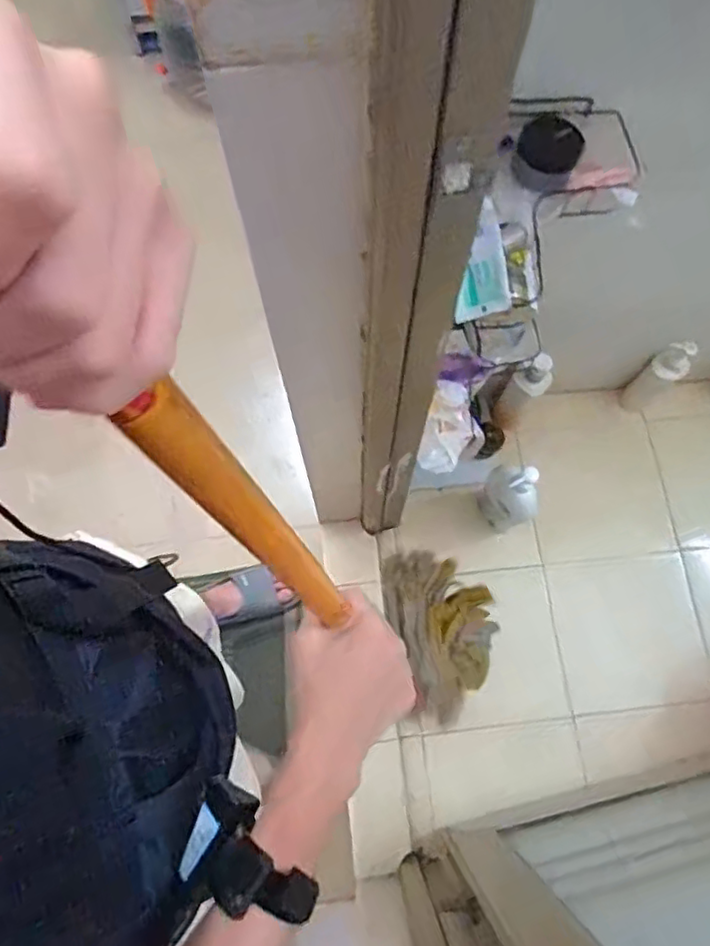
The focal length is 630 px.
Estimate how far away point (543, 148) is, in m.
0.668
